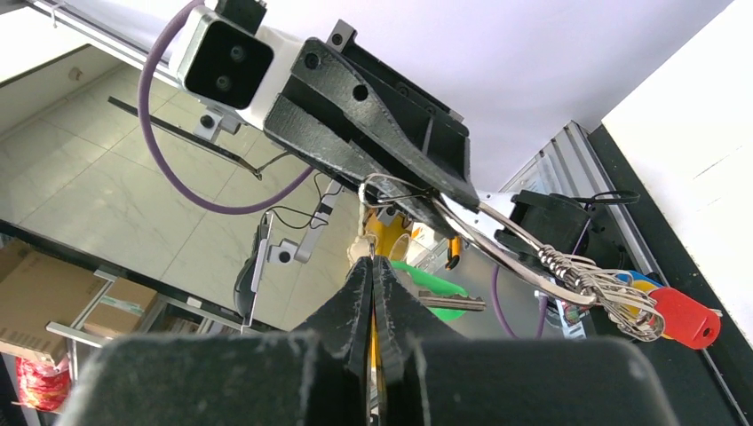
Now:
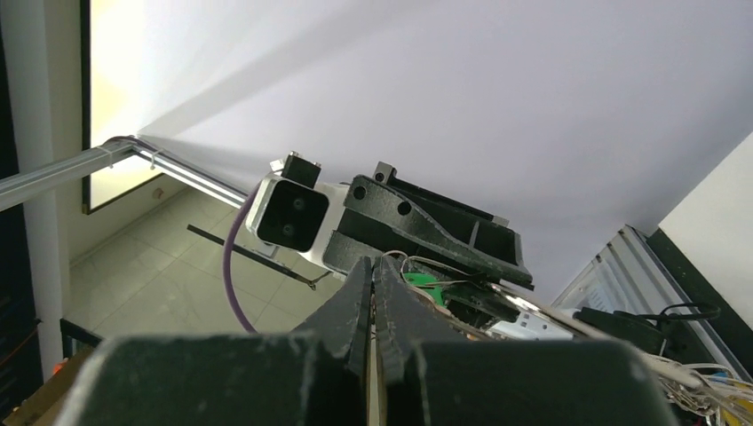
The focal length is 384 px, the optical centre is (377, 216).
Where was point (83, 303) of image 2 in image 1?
[3, 196]
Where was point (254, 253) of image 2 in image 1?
[191, 134]
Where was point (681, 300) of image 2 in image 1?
[607, 189]
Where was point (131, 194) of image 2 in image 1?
[41, 72]
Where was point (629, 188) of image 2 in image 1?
[580, 82]
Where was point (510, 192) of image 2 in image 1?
[465, 79]
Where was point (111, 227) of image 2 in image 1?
[21, 111]
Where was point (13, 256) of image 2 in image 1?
out of view
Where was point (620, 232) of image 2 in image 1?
[565, 127]
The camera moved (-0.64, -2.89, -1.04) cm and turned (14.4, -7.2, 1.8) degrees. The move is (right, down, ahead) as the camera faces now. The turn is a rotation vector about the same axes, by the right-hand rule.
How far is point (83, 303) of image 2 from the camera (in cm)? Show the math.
Same point in image 1: (3, 196)
Lens distortion: small
Corrected for the turn = (3, 196) rotated by (-14.4, 7.2, -1.8) degrees = (82, 301)
Parallax in y = 301 - 303 = -2 px, too small to triangulate
Depth by eye ≈ 254.6 cm
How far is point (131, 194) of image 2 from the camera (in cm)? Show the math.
Same point in image 1: (41, 72)
Lens distortion: small
Corrected for the turn = (41, 72) rotated by (-14.4, 7.2, -1.8) degrees = (130, 191)
Parallax in y = 191 - 194 = -3 px, too small to triangulate
Depth by eye ≈ 291.6 cm
